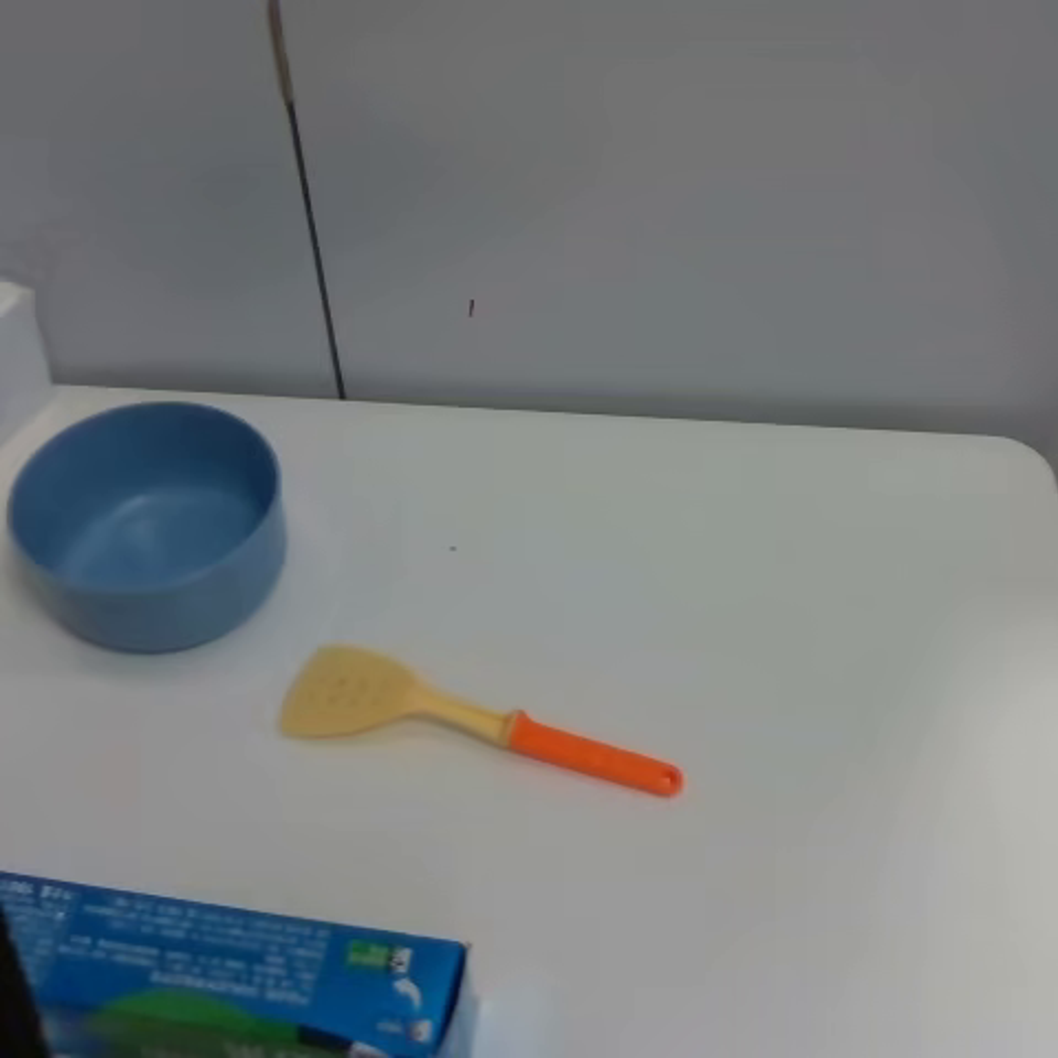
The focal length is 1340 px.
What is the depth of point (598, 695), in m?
0.62
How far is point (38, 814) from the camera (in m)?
0.56
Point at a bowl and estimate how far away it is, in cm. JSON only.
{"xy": [144, 512], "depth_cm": 66.8}
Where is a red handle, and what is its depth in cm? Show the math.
Position in the image: (536, 739)
Edges: (511, 729), (679, 788)
Apparent size = sqrt((679 - 511)**2 + (788 - 729)**2) = 178 px
True size ~ 7.8 cm
Distance = focal length * true size / apparent size = 1340 * 7.8 / 178 = 58.7 cm
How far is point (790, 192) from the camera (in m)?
0.64
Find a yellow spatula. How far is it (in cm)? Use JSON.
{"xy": [349, 688], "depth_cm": 60.4}
